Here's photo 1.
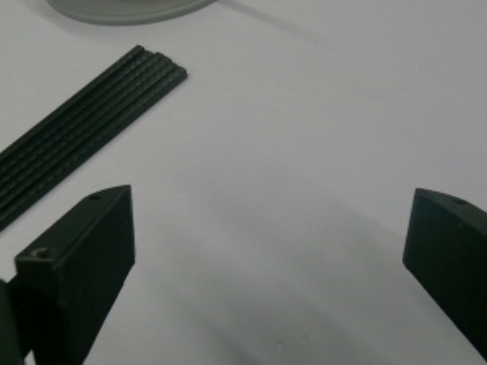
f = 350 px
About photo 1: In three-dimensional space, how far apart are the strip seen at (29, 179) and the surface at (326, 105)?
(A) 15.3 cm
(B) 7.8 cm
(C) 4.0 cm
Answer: A
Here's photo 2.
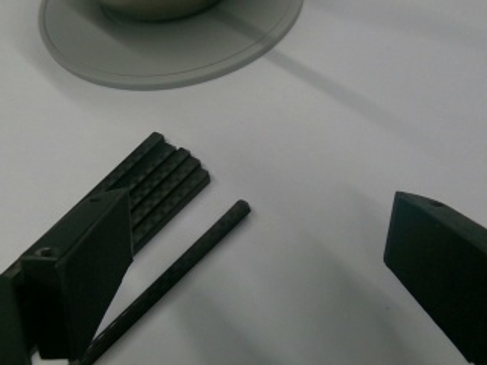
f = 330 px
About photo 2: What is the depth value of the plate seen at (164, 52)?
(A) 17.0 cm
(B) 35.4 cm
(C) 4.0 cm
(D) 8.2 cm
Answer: A
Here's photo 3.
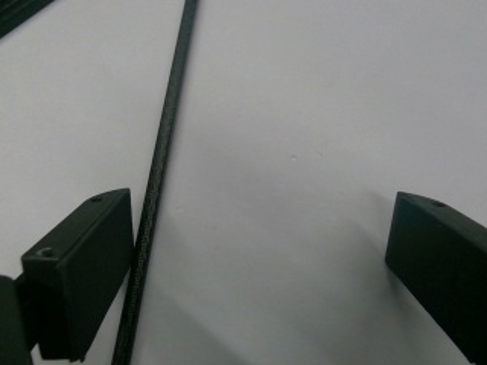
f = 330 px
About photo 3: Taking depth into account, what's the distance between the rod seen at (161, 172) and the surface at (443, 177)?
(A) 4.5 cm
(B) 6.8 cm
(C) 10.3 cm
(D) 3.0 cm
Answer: C
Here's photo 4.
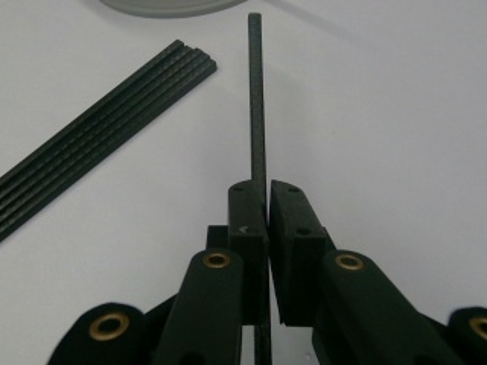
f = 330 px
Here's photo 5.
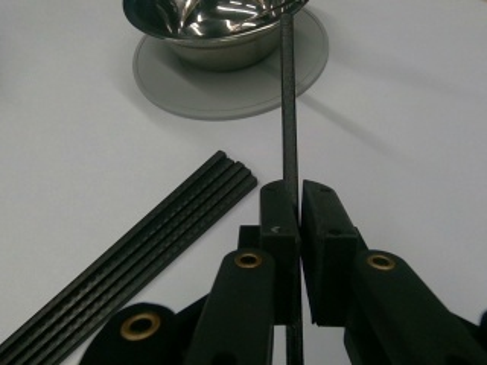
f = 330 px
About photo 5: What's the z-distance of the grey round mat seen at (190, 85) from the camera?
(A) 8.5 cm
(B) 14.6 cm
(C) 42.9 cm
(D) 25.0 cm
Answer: D
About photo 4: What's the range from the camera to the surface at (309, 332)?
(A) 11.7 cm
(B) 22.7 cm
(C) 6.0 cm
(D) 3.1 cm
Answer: A
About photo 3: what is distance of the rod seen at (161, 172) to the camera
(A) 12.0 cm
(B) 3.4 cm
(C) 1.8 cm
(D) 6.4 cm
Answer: A
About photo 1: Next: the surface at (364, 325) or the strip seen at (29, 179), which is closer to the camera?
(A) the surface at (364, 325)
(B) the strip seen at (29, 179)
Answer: A
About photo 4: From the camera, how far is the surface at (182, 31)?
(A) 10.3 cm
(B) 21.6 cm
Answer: B
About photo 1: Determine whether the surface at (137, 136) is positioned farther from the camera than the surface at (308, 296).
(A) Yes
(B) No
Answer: A
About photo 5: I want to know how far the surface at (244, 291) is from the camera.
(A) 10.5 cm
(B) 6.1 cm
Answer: B
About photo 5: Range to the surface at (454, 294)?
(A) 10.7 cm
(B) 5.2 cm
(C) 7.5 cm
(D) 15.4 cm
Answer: D
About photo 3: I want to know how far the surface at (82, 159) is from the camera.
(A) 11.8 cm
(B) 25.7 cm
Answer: A
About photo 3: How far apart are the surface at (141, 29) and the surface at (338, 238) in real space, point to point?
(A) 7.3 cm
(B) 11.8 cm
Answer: B
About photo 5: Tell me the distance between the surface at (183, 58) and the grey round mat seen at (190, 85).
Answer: 2.1 cm
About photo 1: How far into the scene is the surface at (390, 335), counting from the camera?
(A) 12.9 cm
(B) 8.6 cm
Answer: A
